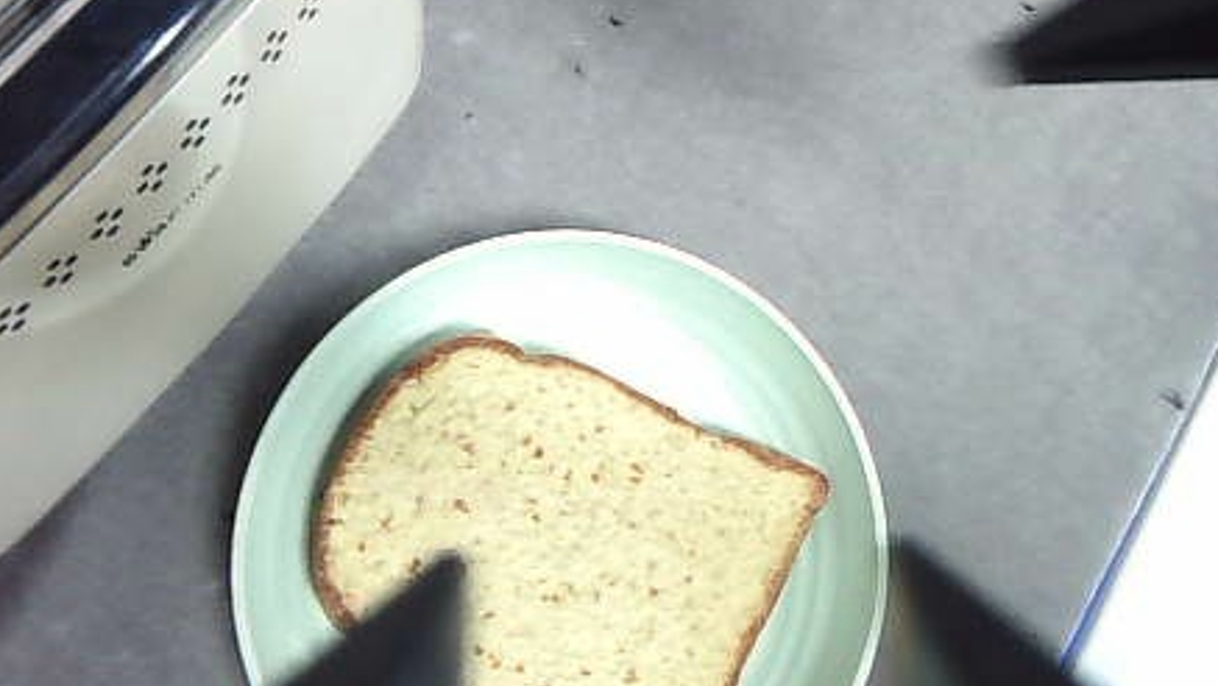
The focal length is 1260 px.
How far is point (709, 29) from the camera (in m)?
0.479
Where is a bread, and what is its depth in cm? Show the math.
Position in the image: (631, 539)
Opposite edges: (334, 465), (749, 651)
Span in pixels = sqrt((749 - 334)**2 + (651 - 465)**2) = 455 px
Physical span ~ 13.8 cm
Depth = focal length * physical span / span in pixels = 1260 * 13.8 / 455 = 38.2 cm
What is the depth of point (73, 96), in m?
0.241
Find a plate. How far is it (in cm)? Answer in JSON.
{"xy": [636, 308], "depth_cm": 43.5}
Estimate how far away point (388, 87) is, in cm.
39.4
